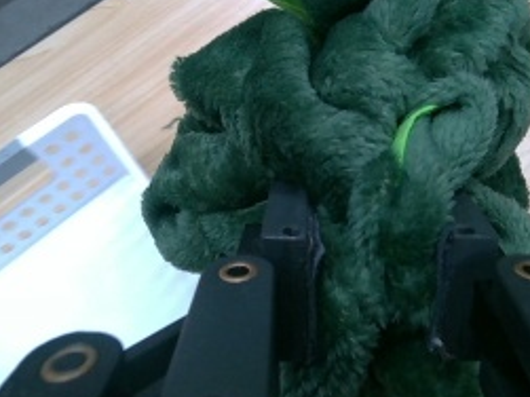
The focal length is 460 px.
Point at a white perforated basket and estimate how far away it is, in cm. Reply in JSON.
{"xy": [60, 271], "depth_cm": 31.5}
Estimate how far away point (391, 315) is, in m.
0.08
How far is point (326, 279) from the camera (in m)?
0.08
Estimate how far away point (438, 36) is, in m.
0.09
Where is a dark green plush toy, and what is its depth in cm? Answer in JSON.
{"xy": [357, 96], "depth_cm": 8.0}
